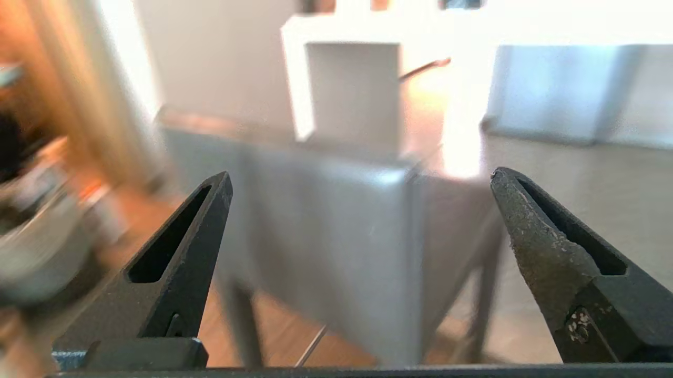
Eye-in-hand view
Distance of the point at <529, 123> from the lens (centimeters)? Return JSON. Answer: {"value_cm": 213}
How far is the point at <517, 342> to the point at <482, 193> (centimeters)? Return JSON. Answer: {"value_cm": 62}
Would the point at <38, 286> be more than 200cm from the camera in this shot? Return JSON. Answer: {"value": false}
I need to know: is the point at <550, 187> nearer the camera than the point at <512, 66> is? Return JSON. Answer: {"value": true}
I wonder if the point at <517, 342> is further away from the camera than the point at <482, 193>. Return JSON. Answer: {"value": true}
How far does the camera sit from the point at <216, 16> (centimeters)? Return JSON. Answer: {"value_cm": 172}
